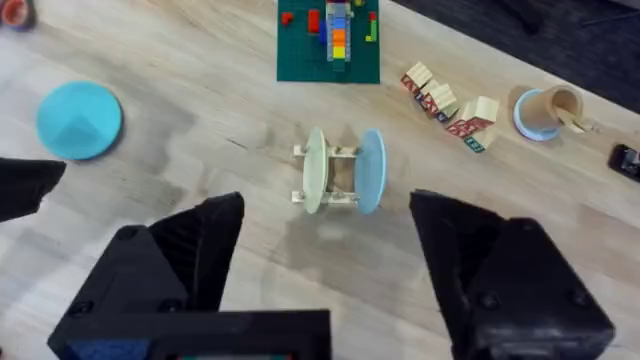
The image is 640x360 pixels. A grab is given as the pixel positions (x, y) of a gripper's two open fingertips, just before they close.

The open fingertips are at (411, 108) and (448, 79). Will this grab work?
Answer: Yes

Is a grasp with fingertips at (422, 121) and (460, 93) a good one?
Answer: No

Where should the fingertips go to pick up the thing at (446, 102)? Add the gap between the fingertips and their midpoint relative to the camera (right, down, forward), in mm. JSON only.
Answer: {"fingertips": [[414, 102], [442, 81]], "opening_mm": 55, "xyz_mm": [156, -123, 546]}

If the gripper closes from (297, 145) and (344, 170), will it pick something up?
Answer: Yes

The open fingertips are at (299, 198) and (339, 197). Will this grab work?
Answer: Yes

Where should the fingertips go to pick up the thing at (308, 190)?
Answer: [[297, 186], [343, 146]]

